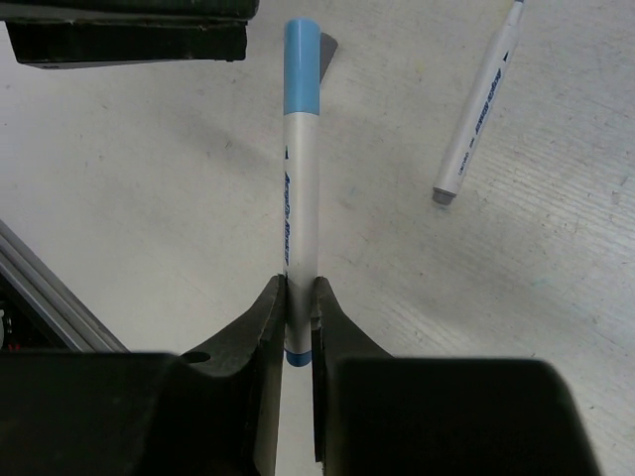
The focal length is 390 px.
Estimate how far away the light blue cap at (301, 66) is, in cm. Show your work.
True span: about 1.2 cm
Endpoints: (284, 66), (320, 66)
Span in the image = 320 - 284 = 36 px
Depth = focal length * true span / span in the image = 390 * 1.2 / 36 = 13.0 cm
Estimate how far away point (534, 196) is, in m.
0.20
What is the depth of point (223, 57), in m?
0.14
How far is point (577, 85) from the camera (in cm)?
18.8
